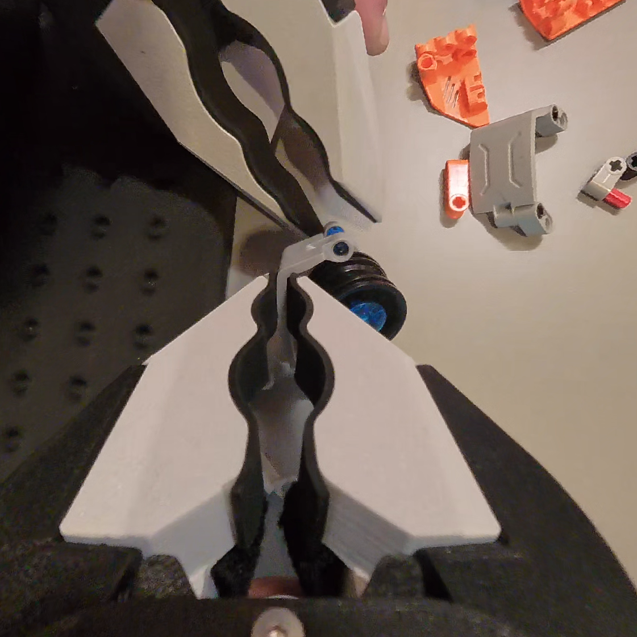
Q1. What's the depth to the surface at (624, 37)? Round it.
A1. about 20 cm

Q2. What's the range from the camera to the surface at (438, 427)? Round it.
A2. about 8 cm

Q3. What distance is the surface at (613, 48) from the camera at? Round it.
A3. about 20 cm

